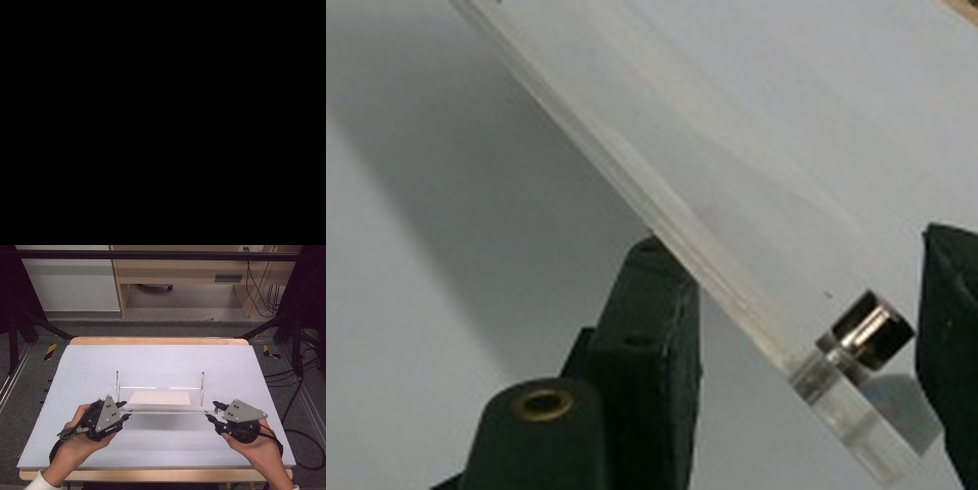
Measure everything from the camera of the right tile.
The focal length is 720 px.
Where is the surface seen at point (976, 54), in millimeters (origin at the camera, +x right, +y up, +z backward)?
(206, 122, -433)

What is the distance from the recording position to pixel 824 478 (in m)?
0.237

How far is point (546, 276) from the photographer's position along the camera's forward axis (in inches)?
10.67

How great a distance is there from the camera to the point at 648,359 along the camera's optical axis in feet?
0.244

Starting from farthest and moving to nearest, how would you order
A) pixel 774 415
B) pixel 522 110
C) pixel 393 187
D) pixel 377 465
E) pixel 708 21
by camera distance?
pixel 708 21 > pixel 522 110 > pixel 393 187 > pixel 774 415 > pixel 377 465

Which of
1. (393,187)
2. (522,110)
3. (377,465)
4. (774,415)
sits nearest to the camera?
(377,465)

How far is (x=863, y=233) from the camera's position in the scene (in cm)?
31.5

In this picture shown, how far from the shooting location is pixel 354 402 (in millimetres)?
231

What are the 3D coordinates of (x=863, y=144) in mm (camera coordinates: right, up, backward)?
(108, 52, -356)

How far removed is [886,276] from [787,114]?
0.103 m

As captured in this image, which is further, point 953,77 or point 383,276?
point 953,77

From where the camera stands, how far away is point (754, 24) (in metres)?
0.404

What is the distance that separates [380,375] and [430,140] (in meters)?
0.105

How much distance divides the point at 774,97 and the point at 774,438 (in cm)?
18.7

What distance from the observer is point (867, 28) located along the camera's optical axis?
426 mm

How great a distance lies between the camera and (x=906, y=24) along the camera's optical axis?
438mm

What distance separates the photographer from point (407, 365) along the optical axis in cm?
24.1

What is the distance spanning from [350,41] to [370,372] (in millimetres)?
164

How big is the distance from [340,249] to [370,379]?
0.171 feet

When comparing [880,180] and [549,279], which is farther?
[880,180]

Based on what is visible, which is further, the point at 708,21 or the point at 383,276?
the point at 708,21

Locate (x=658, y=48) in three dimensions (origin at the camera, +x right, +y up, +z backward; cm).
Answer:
(0.5, 10.1, -37.1)
